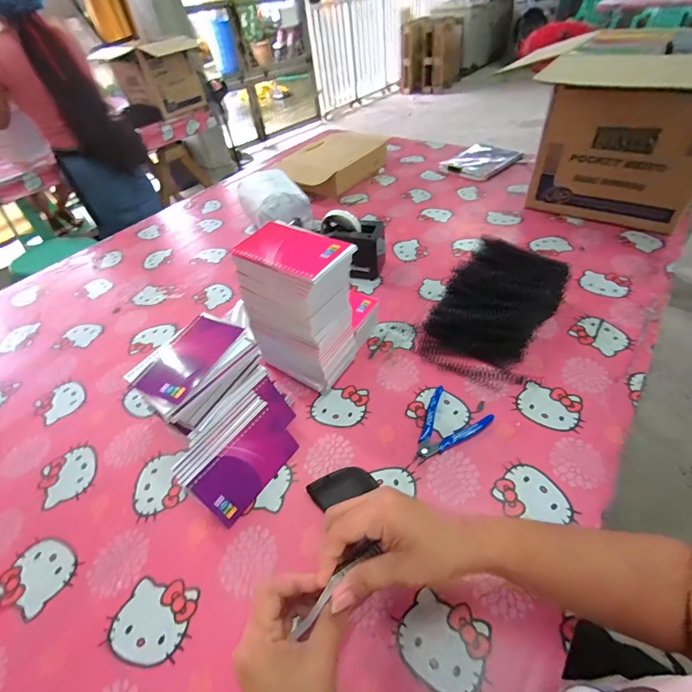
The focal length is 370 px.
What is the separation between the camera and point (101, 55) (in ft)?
5.619

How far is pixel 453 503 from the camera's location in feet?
1.423

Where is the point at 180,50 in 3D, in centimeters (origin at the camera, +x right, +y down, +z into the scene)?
(-81.0, -144.8, 180.2)

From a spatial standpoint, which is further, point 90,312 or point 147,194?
point 147,194

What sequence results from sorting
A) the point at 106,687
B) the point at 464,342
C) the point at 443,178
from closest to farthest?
the point at 106,687 → the point at 464,342 → the point at 443,178

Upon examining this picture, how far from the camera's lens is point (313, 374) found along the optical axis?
53.1 cm

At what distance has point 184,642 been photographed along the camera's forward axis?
370 mm

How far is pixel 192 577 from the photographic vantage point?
40.8 cm

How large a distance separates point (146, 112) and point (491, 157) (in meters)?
1.873

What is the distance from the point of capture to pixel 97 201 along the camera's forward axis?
1564mm

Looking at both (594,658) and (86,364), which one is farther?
(86,364)

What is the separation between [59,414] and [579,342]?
0.842 m

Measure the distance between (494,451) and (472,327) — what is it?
0.631 feet

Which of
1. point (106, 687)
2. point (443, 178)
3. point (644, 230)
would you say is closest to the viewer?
point (106, 687)

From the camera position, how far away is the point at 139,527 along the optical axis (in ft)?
1.485

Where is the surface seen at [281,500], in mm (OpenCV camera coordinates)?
(-80, 192, 457)

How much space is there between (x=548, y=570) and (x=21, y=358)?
2.891ft

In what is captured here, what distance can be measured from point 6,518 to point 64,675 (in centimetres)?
22.2

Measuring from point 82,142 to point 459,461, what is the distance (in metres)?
1.794

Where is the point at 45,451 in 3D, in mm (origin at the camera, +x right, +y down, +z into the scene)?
(-442, 155, 541)

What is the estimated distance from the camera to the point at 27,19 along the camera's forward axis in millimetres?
1177

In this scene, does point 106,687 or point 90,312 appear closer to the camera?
point 106,687

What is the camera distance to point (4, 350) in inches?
27.75
